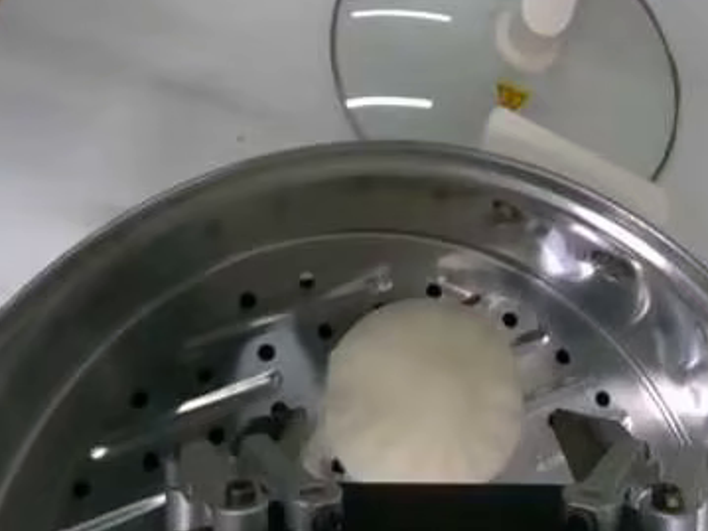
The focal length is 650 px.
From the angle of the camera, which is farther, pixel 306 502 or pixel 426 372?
pixel 426 372

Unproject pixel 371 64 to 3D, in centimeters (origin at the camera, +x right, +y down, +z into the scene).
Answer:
(1.4, -15.1, 48.5)

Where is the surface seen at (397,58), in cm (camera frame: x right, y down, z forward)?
(3.4, -15.7, 49.0)

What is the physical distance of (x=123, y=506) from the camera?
9.28 inches

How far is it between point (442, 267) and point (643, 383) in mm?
98

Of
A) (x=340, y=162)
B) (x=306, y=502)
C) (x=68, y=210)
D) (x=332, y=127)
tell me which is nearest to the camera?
(x=306, y=502)

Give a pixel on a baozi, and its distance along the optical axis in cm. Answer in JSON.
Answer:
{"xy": [419, 389], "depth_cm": 21.7}

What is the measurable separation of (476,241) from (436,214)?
0.077 ft

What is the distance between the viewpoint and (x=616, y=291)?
0.244m

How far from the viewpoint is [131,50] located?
465 millimetres

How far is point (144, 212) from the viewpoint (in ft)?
0.622

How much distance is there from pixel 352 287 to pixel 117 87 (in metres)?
0.279

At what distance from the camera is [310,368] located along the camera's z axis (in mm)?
258

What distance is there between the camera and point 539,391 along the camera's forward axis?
0.867ft

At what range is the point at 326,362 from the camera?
25.9 centimetres

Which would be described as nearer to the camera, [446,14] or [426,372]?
[426,372]

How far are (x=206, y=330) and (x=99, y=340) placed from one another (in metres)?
0.040

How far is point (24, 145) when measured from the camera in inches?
17.11
